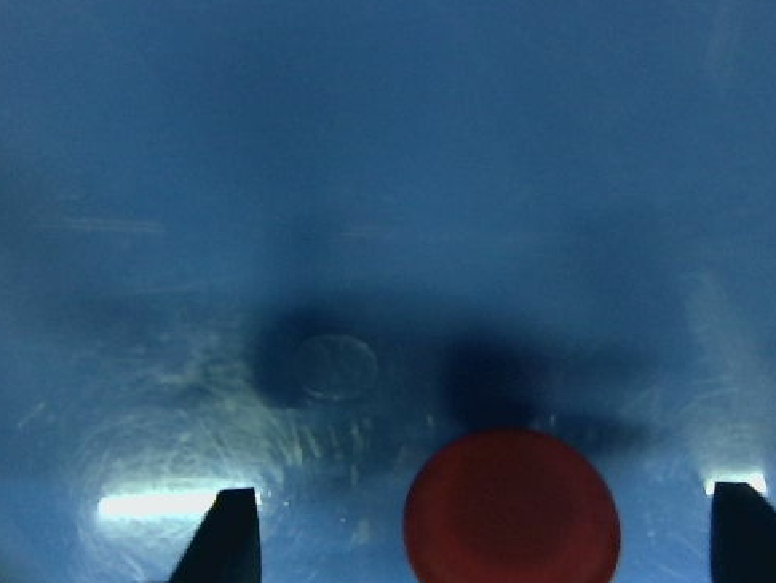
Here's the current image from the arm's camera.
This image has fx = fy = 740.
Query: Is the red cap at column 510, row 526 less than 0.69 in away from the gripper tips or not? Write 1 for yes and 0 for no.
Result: 0
